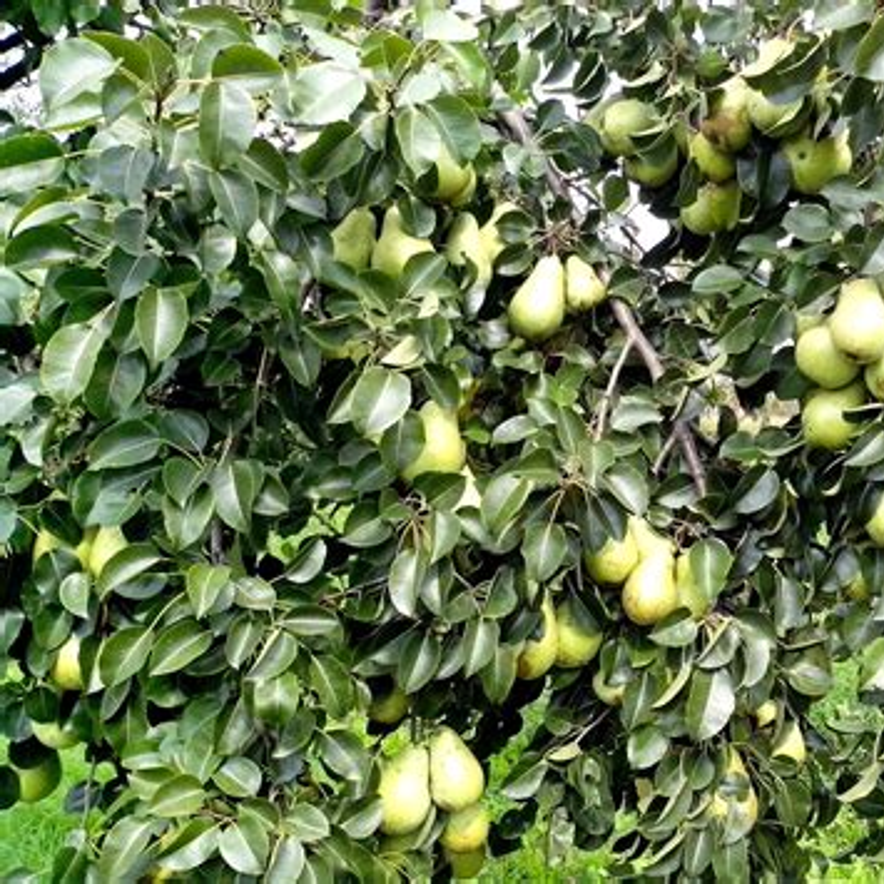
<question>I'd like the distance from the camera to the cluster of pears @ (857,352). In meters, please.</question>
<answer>2.01 m</answer>
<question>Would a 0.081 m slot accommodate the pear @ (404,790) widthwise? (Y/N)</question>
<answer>Y</answer>
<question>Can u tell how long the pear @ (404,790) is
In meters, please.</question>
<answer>0.09 m</answer>
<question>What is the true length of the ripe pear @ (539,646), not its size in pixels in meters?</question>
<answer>0.08 m</answer>
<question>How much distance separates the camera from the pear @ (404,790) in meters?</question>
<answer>2.14 m</answer>
